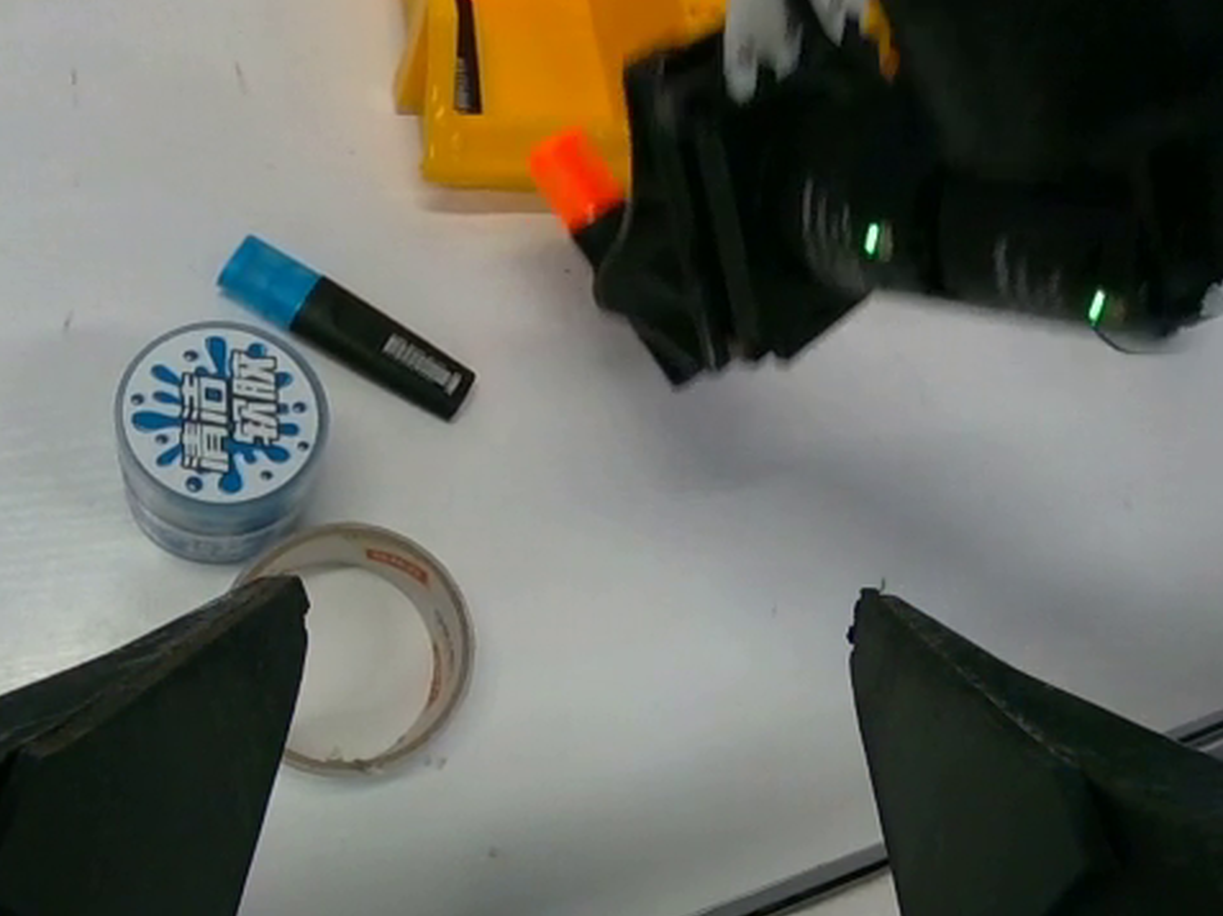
how big is the blue-capped highlighter near (324,316) lengthwise
=> Roughly 10.3cm.
1cm wide hole, the blue-capped highlighter near (324,316) pass or not
Return a boolean.
=> False
Compute the depth of the blue-capped highlighter near (324,316) in camera coordinates.
=> Roughly 39.2cm.
